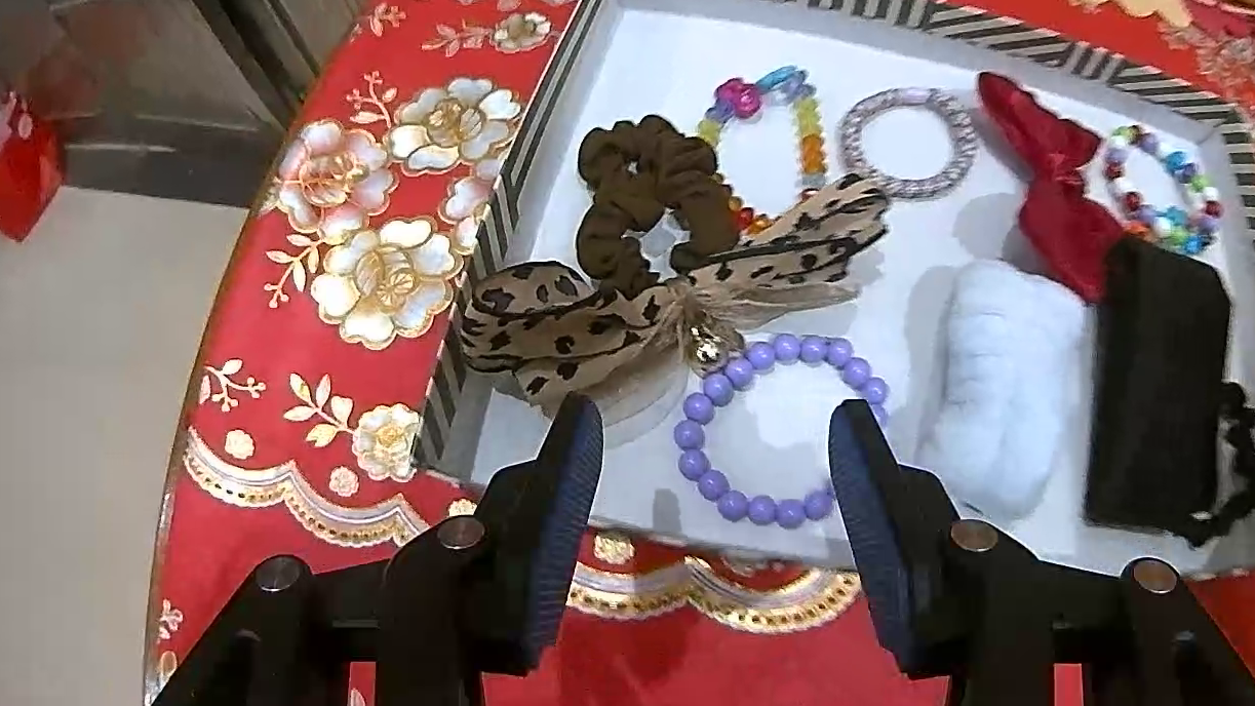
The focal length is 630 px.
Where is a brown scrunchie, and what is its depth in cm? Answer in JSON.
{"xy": [643, 171], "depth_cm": 22.5}
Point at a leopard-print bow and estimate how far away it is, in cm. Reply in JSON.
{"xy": [535, 320], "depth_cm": 17.1}
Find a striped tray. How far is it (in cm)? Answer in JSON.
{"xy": [660, 29], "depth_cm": 28.0}
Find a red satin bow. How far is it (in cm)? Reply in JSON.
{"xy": [1070, 232], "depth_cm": 20.6}
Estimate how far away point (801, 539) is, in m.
0.19
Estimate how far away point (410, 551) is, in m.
0.07
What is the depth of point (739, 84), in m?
0.26
